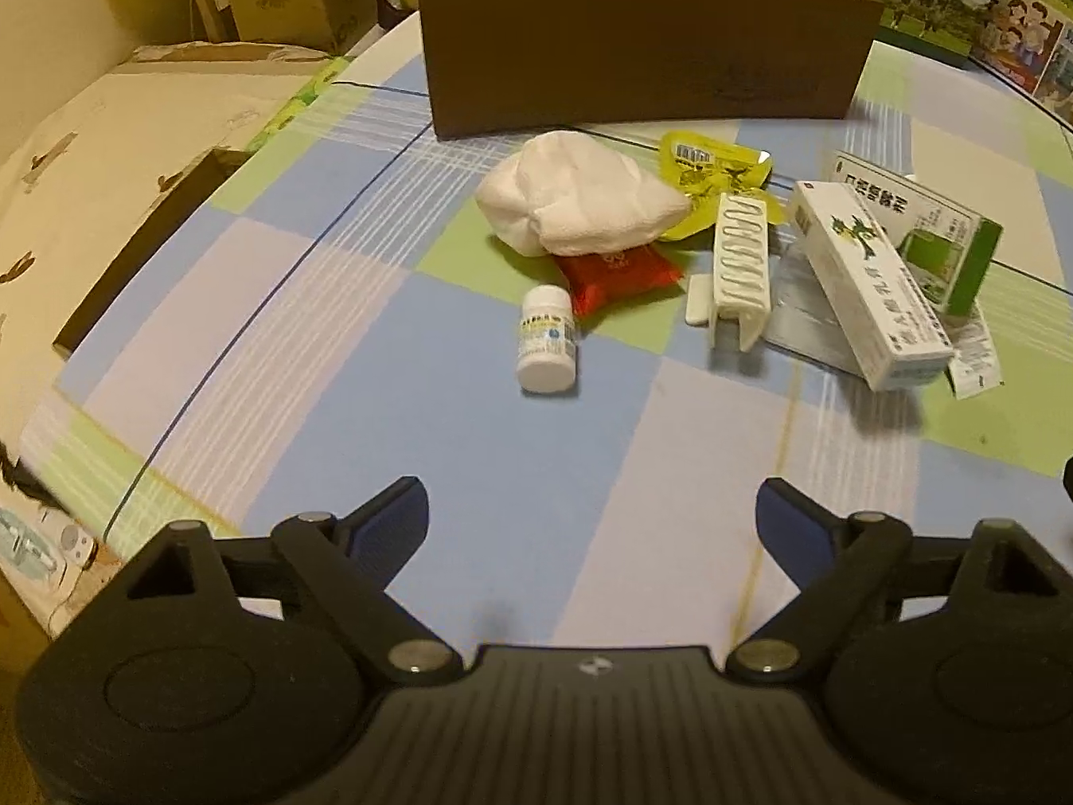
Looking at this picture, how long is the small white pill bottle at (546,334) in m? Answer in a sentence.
The overall length of the small white pill bottle at (546,334) works out to 0.053 m.
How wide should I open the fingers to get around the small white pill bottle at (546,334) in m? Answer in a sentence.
For the small white pill bottle at (546,334), the width is 0.026 m.
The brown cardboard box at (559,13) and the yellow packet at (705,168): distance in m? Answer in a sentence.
Measured in 3D, the distance from the brown cardboard box at (559,13) to the yellow packet at (705,168) is 0.142 m.
